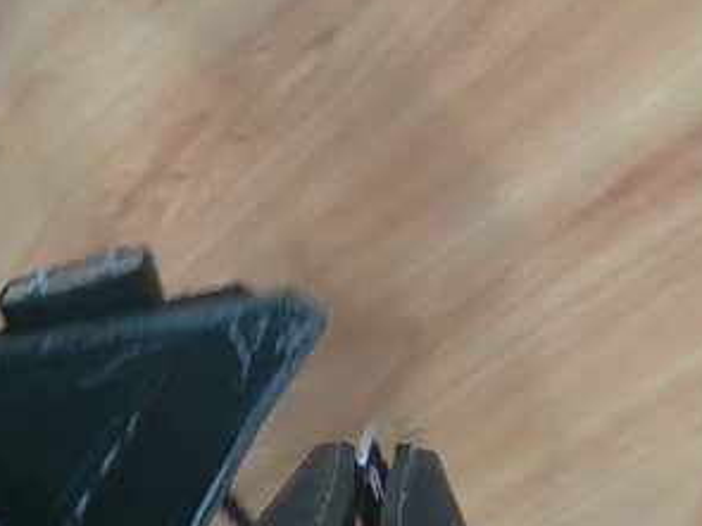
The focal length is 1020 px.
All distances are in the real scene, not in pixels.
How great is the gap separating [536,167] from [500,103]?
0.02 m

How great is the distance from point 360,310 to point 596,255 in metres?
0.08

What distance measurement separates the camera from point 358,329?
1.044 ft

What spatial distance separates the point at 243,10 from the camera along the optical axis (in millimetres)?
367

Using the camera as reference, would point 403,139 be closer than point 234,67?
Yes

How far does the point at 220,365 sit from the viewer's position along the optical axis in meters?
0.22

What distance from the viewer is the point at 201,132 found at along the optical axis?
1.210ft

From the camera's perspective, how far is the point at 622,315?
27.0cm

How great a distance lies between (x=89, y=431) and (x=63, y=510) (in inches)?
0.62

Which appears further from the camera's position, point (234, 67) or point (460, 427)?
point (234, 67)

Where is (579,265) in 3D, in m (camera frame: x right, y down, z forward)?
(0.063, 0.001, 0.279)

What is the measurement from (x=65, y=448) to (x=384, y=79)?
17.2 cm

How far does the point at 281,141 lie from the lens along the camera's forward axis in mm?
347

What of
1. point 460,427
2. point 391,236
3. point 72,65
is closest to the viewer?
point 460,427

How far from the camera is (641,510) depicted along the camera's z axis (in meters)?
0.26

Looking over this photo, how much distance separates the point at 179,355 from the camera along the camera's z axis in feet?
0.70

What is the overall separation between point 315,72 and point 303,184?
3.7cm

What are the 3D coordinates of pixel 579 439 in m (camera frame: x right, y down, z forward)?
(0.062, 0.048, 0.271)

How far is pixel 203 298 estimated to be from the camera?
0.23m

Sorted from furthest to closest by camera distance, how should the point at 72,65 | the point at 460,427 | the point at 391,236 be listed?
1. the point at 72,65
2. the point at 391,236
3. the point at 460,427

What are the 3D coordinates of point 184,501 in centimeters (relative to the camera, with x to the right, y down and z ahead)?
(-3.4, 4.9, 20.7)

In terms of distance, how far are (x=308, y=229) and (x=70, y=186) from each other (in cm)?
11.9
